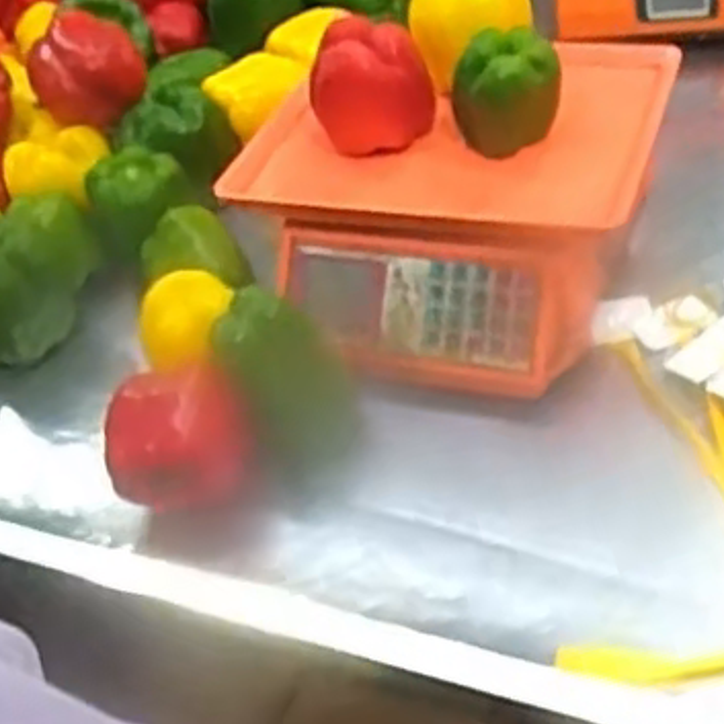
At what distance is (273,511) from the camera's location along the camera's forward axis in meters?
0.760

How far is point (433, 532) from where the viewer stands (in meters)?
0.717

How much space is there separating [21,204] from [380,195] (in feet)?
1.128

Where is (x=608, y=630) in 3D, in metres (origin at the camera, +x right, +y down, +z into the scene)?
(0.138, 0.150, 0.649)

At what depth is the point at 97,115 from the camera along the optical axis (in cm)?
99.7

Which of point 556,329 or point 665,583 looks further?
point 556,329

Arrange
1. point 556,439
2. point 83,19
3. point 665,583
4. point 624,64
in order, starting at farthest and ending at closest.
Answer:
1. point 83,19
2. point 624,64
3. point 556,439
4. point 665,583

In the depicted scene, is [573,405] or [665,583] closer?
[665,583]

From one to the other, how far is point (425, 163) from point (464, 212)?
81 millimetres

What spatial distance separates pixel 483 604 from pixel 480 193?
0.264m

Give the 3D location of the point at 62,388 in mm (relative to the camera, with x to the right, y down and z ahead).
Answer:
(-216, 18, 887)

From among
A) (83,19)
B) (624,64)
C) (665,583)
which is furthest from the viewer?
(83,19)

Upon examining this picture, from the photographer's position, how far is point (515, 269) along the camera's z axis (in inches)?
30.11

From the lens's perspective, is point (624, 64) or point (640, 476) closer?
point (640, 476)

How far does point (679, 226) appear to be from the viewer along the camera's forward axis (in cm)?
89.5

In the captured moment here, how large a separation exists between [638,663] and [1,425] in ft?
1.605

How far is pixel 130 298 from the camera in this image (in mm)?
903

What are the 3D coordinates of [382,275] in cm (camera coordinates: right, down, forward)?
(1.5, -6.1, 81.3)

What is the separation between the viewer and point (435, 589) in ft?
2.256

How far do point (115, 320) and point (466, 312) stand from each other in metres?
0.281

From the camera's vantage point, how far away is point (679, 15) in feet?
3.463

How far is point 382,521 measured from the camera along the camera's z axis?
0.731 meters

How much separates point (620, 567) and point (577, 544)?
0.098ft
